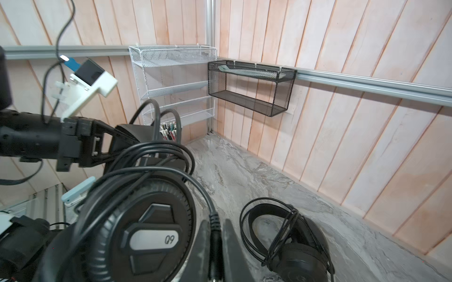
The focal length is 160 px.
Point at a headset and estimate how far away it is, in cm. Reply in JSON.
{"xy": [299, 259], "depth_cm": 32.4}
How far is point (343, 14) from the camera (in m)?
0.432
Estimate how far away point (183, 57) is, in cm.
60.8
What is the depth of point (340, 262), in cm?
40.3
